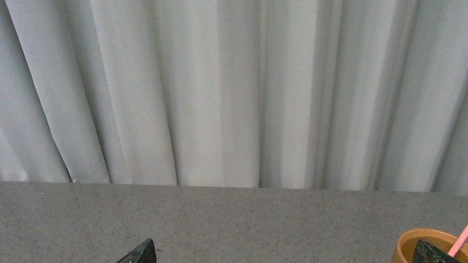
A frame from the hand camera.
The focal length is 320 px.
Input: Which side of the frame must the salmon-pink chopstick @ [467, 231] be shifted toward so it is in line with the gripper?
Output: left
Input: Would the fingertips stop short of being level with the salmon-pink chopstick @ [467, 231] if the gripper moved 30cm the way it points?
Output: nope
